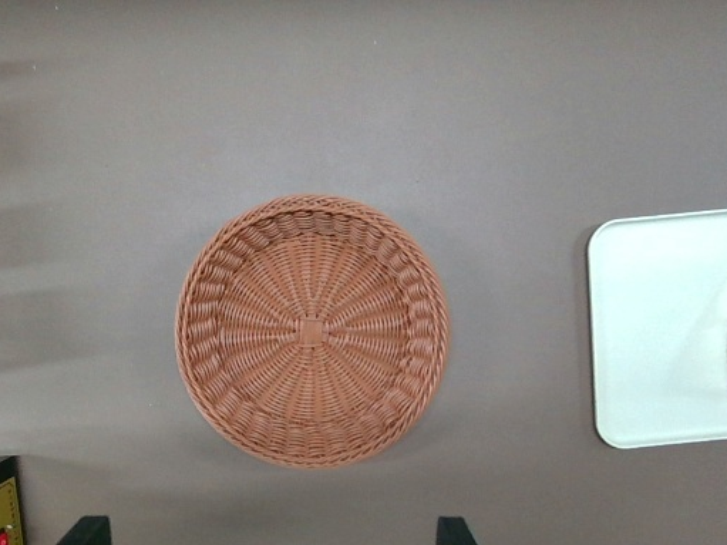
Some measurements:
**Does a rightward nudge carry the tray at [659, 269] away from the centre or toward the centre of the image?
[a] toward the centre
[b] away from the centre**
[b]

**Which way, left or right, should you tell someone standing in front of the camera and facing it to turn so the tray at [659, 269] is straight ahead?
[a] right
[b] left**
[b]

